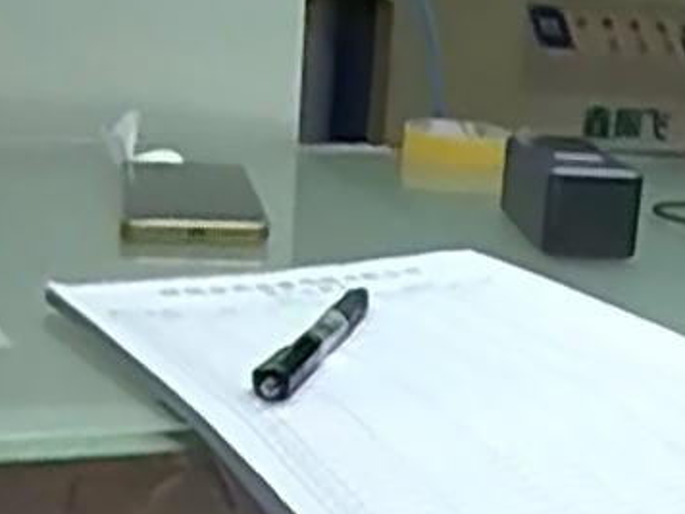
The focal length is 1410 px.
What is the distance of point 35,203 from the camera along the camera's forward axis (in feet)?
3.768

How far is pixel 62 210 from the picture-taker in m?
1.174

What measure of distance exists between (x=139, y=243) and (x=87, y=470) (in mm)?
262

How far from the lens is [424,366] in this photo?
0.579 meters

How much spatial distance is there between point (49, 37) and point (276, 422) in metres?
0.641

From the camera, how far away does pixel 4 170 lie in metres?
1.099

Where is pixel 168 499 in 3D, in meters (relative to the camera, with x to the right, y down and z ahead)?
(-0.060, 0.085, 0.505)

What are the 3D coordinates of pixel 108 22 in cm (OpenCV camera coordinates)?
(-17.0, -17.2, 106.8)

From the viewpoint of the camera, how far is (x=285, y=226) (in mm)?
1079

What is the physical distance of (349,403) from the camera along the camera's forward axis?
20.84 inches

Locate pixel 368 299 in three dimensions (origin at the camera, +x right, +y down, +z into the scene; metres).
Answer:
(0.012, 0.018, 0.617)

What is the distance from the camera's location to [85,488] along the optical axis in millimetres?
490

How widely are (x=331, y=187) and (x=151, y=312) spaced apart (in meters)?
0.499

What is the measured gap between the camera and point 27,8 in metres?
1.039

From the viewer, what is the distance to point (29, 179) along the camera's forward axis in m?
1.125

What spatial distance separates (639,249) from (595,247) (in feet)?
0.142
